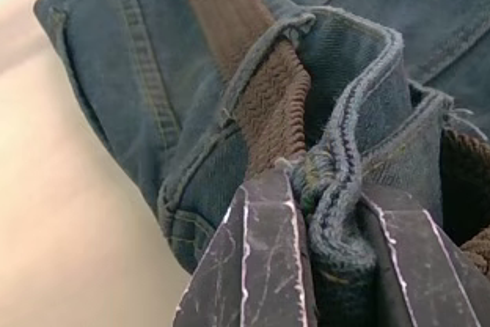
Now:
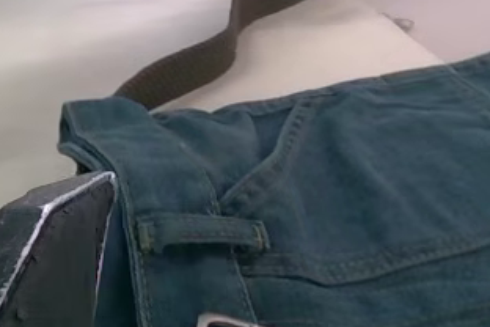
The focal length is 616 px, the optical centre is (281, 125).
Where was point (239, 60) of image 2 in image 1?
out of view
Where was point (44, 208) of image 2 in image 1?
on the gripper
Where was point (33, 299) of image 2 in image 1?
on the gripper
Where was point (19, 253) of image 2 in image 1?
on the gripper
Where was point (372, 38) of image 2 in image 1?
out of view
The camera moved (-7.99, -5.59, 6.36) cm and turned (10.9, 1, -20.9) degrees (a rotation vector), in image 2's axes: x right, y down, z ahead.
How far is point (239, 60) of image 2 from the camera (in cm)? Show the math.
Match in image 1: out of view, so can't triangulate
Estimated depth ≈ 42.6 cm
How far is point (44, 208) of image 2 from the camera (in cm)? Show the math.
Match in image 1: it moves with the camera, so can't triangulate
Estimated depth ≈ 7.8 cm
